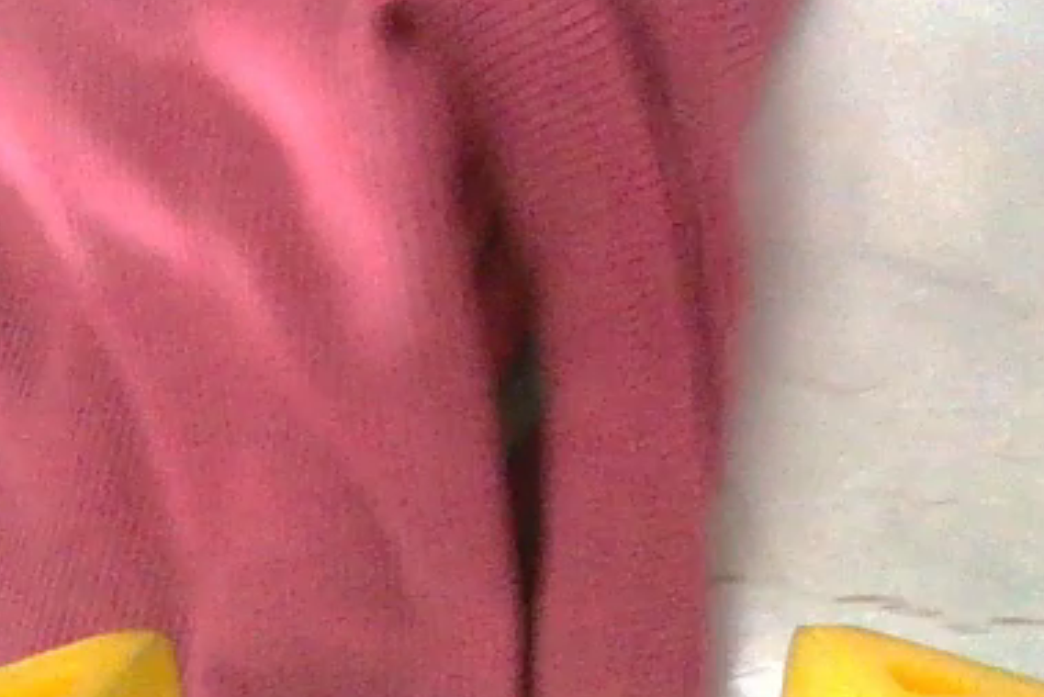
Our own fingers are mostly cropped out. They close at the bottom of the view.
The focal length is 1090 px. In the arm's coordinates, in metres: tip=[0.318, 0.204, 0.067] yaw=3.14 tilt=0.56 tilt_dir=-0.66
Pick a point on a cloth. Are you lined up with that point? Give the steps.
Cloth: at (61, 274)
Where the gripper would land: (639, 524)
Error right in the image ≈ -0.081 m
Error up in the image ≈ 0.028 m
Image right, in the arm's axes = (cos(yaw), sin(yaw)) = (cos(3.14), sin(3.14)) = (-1.000, 0.002)
Image up, in the arm's axes = (-sin(yaw), cos(yaw)) = (-0.002, -1.000)
Move = error right × image right + error up × image up = -0.081 × (-1.000, 0.002) + 0.028 × (-0.002, -1.000) = (0.081, -0.028) m
Goal = tip + move = (0.318, 0.204) + (0.081, -0.028) = (0.399, 0.176) m
Distance to move = √(0.081² + (-0.028)²) = 0.086 m
Lined up (within 0.02 m)? 0.086 ≥ 0.02, so no
